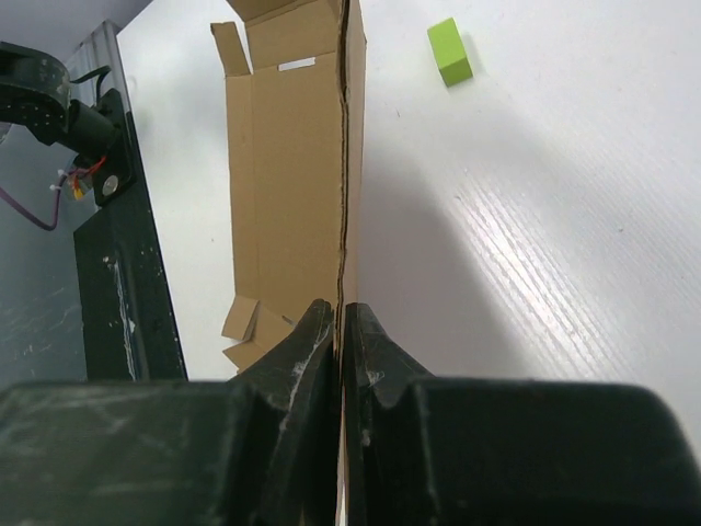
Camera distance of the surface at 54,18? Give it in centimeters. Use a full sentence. From where the picture was taken, the surface at 54,18 is about 71.6 cm away.
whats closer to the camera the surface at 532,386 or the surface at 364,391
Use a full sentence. In the comparison between the surface at 532,386 and the surface at 364,391, the closer to the camera is the surface at 532,386.
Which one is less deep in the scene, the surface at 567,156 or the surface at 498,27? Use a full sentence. For the surface at 567,156 versus the surface at 498,27, closer to the camera is the surface at 567,156.
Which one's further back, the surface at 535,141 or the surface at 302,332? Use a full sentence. Comparing how far the surface at 535,141 and the surface at 302,332 are from the camera, the farther is the surface at 535,141.
